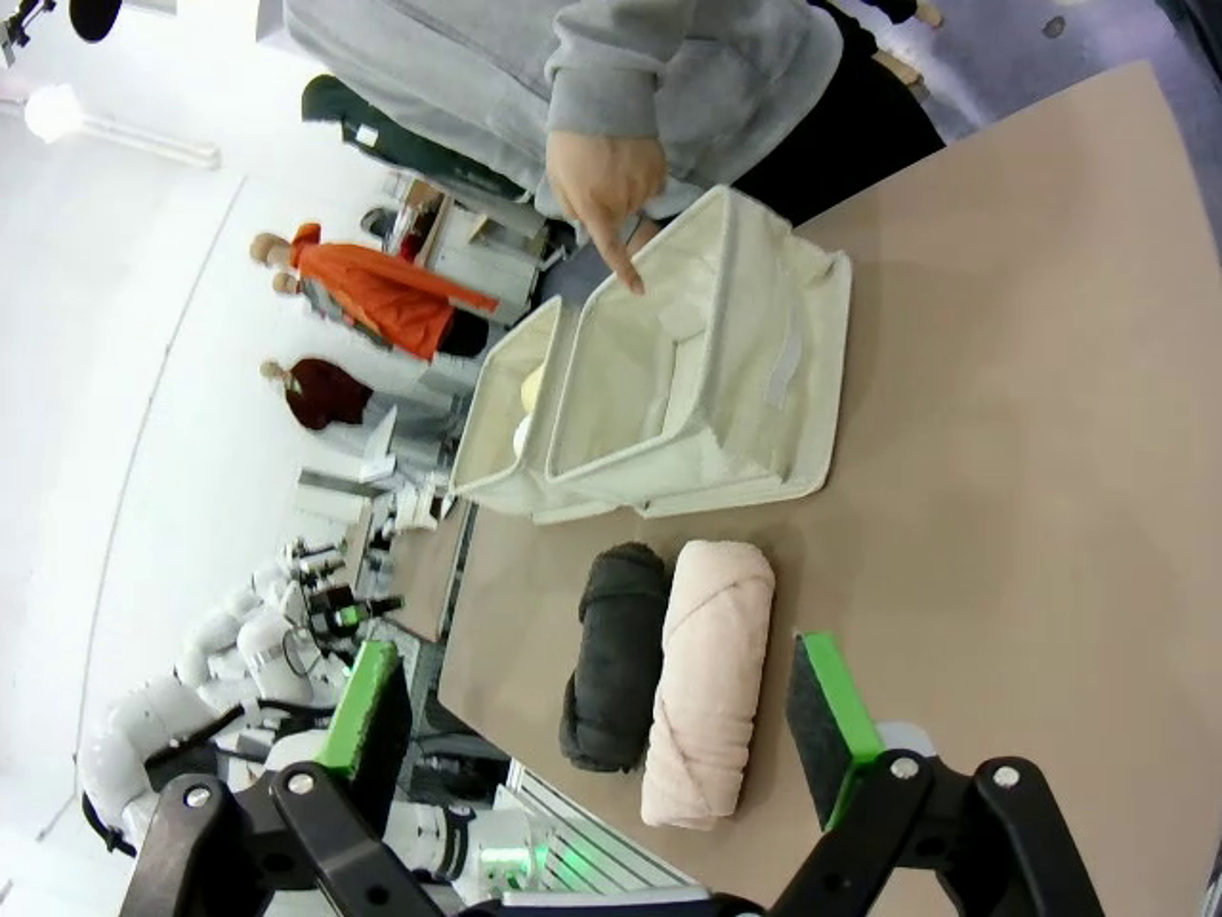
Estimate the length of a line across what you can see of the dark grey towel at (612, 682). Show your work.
True size ≈ 20.9 cm
Edges: (597, 771), (636, 545)
Size in pixels = √((636 − 597)² + (771 − 545)²) = 229 px
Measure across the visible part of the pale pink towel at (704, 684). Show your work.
True size ≈ 7.1 cm
Edges: (660, 679), (757, 692)
Size in pixels = √((757 − 660)² + (692 − 679)²) = 98 px
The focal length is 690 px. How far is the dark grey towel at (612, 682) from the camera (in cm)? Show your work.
Distance = focal length × true size ÷ size in pixels = 690 × 20.9 ÷ 229 = 63.0 cm
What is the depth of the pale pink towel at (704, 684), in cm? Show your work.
Distance = focal length × true size ÷ size in pixels = 690 × 7.1 ÷ 98 = 50.0 cm
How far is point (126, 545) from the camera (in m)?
3.689
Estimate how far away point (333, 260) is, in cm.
251.2
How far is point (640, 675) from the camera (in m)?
0.585
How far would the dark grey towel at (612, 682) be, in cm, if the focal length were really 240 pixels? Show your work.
Distance = focal length × true size ÷ size in pixels = 240 × 20.9 ÷ 229 = 21.9 cm
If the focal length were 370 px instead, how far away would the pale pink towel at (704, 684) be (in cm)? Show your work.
Distance = focal length × true size ÷ size in pixels = 370 × 7.1 ÷ 98 = 26.8 cm
